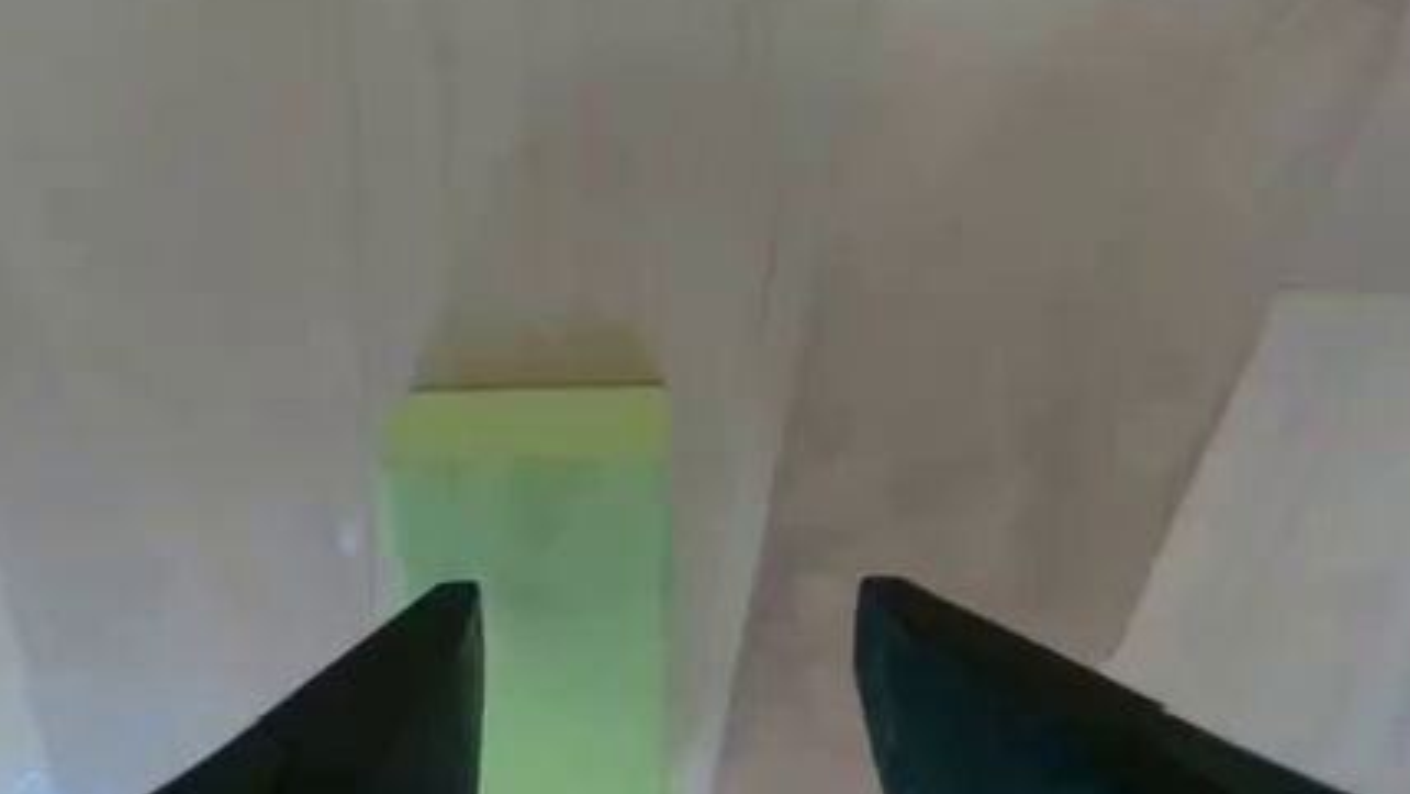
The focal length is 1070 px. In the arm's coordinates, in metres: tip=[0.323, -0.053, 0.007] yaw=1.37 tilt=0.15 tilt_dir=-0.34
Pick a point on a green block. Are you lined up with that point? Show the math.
Green block: pixel (541, 627)
Where the gripper would land: (664, 627)
Gap right in the picture ≈ -0.013 m
Gap up in the picture ≈ 0.000 m
Picture right, in the arm's axes = (cos(yaw), sin(yaw)) = (cos(1.37), sin(1.37)) = (0.199, 0.980)
Picture up, in the arm's axes = (-sin(yaw), cos(yaw)) = (-0.980, 0.199)
Move = gap right * picture right + gap up * picture up = -0.013 * (0.199, 0.980) + 0.000 * (-0.980, 0.199) = (-0.003, -0.013) m
Goal = tip + move = (0.323, -0.053) + (-0.003, -0.013) = (0.320, -0.066) m
Length of the move = sqrt((-0.003)^2 + (-0.013)^2) = 0.013 m
Lined up (within 0.02 m)? 0.013 < 0.02, so yes
